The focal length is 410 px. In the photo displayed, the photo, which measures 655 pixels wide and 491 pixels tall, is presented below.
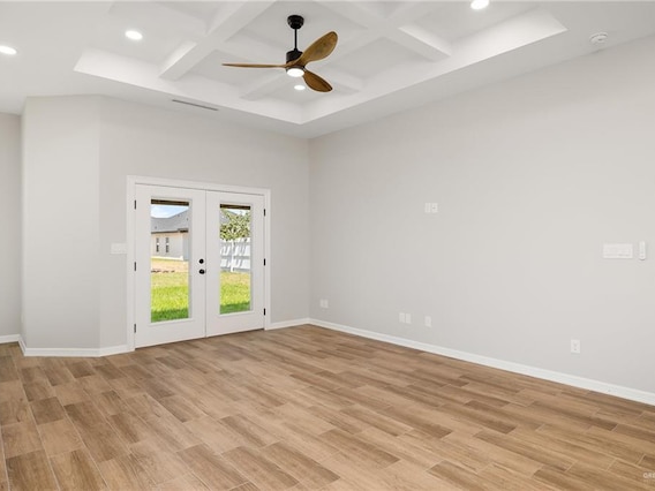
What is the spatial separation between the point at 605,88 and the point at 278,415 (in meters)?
4.05

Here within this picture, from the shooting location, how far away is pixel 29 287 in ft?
16.6

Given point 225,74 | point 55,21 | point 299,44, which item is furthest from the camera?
point 225,74

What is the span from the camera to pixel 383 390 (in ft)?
12.4

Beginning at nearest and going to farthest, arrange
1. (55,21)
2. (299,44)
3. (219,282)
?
1. (55,21)
2. (299,44)
3. (219,282)

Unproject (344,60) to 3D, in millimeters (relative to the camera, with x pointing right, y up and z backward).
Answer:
(195, 2111, -4664)

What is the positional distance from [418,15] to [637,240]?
2.72 metres

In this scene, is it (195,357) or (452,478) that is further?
(195,357)

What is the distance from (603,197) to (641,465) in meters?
2.23

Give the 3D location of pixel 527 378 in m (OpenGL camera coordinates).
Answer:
(2.01, -1.34, -4.04)

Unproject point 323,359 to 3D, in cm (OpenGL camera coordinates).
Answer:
(-4, -134, -484)

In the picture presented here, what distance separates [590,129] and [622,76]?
1.60ft

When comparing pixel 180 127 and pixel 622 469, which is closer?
pixel 622 469

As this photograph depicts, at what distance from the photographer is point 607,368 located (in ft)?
11.9

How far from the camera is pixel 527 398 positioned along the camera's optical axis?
3528 millimetres

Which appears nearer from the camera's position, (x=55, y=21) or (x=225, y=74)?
(x=55, y=21)

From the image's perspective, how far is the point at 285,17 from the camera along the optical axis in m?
3.77

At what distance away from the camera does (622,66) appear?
11.7 ft

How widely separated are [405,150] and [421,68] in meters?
1.16

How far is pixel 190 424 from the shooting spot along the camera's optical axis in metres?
3.10

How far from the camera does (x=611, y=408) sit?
3.28 meters

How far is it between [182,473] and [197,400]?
1.17 metres

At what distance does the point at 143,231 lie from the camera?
540cm
